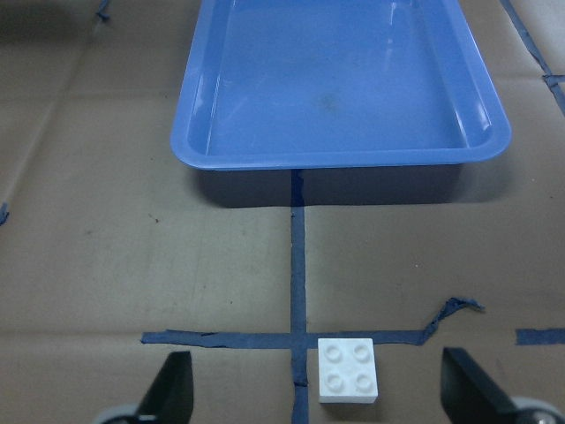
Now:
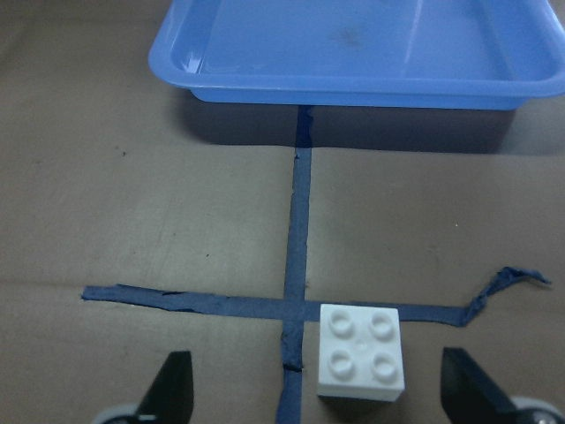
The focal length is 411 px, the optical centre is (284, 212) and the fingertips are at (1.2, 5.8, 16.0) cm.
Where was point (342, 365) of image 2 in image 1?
[335, 382]
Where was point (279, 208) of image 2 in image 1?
[282, 259]
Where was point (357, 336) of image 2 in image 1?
[345, 360]
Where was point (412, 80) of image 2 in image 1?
[379, 155]
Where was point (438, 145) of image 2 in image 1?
[402, 198]
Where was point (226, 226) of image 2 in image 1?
[243, 277]
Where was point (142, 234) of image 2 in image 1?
[180, 288]
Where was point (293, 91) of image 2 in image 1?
[287, 168]
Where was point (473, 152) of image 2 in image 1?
[430, 202]
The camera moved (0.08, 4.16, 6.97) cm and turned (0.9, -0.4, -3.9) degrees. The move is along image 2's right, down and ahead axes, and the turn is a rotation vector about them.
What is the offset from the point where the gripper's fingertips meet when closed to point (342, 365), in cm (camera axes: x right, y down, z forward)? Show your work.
Same point in image 1: (335, 382)
Lens distortion: small
With the camera's turn undone = (335, 382) rotated by (-0.9, 0.4, 3.9) degrees = (326, 393)
Shift in y = 393 − 365 = 28 px
Pixels from centre = 393 − 212 = 181 px
Depth = (focal length × move down − pixels from centre × move ahead) / shift = (411 × 4.16 − 181 × 6.97) / 28 = (1709.76 − 1261.57) / 28 = 448.19 / 28 = 16.0 cm
Right of the camera = (x − centre x) × depth / focal length = (342 − 284) × 16.0 / 411 = 2.3 cm
Down from the camera = (y − centre y) × depth / focal length = (365 − 212) × 16.0 / 411 = 6.0 cm
Offset = (right, down, depth) − fingertips = (2.3, 6.0, 16.0) − (1.2, 5.8, 16.0) = (1.1, 0.2, 0.0) cm
Would the fingertips close on that exact spot? yes
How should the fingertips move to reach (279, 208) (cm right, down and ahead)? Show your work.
Same point in image 1: (282, 259)
Lens distortion: small
With the camera's turn undone = (282, 259) rotated by (-0.9, 0.4, 3.9) degrees = (281, 265)
Shift in y = 265 − 208 = 57 px
Pixels from centre = 265 − 212 = 53 px
Depth = (focal length × move down − pixels from centre × move ahead) / shift = (411 × 4.16 − 53 × 6.97) / 57 = (1709.76 − 369.41) / 57 = 1340.35 / 57 = 23.5 cm
Right of the camera = (x − centre x) × depth / focal length = (279 − 284) × 23.5 / 411 = -0.3 cm
Down from the camera = (y − centre y) × depth / focal length = (208 − 212) × 23.5 / 411 = -0.2 cm
Offset = (right, down, depth) − fingertips = (-0.3, -0.2, 23.5) − (1.2, 5.8, 16.0) = (-1.5, -6.0, 7.5) cm
Would the fingertips close on that exact spot? no
